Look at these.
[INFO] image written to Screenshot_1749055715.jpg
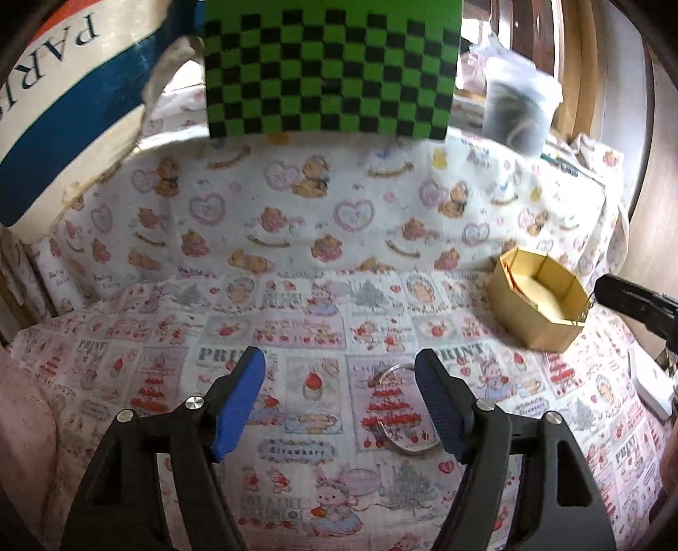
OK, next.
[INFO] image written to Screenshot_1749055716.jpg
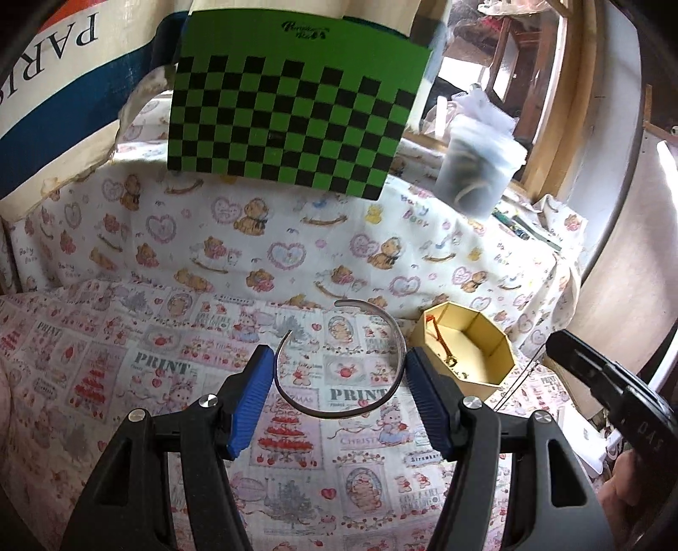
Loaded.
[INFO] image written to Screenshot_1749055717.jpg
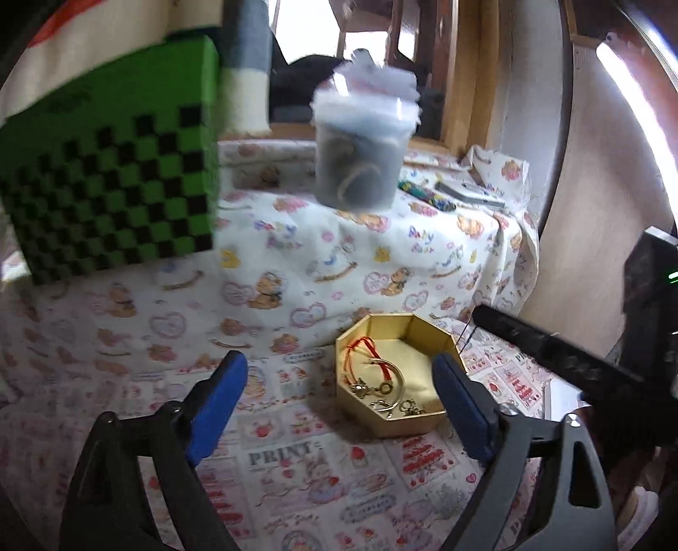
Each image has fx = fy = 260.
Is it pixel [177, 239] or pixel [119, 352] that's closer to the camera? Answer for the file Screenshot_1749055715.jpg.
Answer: pixel [119, 352]
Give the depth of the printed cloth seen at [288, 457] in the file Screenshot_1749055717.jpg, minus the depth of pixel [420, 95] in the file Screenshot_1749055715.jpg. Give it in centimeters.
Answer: 3.6 centimetres
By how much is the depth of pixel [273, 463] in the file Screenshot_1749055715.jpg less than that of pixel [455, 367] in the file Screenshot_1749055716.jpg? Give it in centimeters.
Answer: 14.2 centimetres
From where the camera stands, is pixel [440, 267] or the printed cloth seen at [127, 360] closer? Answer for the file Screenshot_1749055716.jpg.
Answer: the printed cloth seen at [127, 360]
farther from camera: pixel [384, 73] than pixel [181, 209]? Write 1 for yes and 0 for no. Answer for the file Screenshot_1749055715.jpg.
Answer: 0
